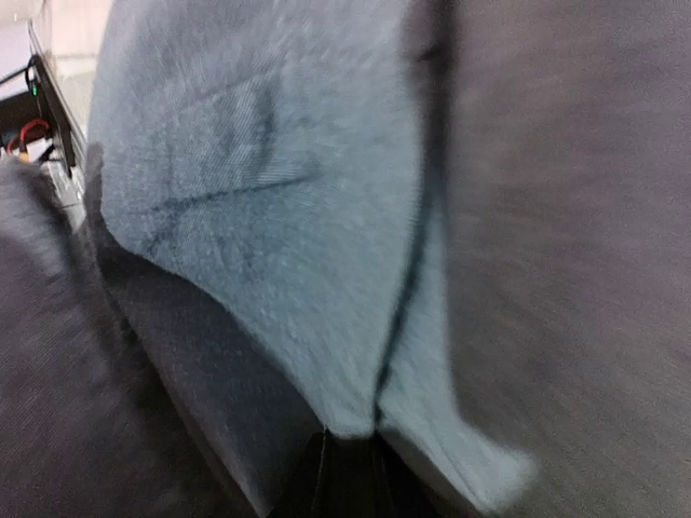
three-part end effector move to the grey garment seen at (569, 161)	Right by 3 centimeters, then up by 8 centimeters, then back by 2 centimeters.
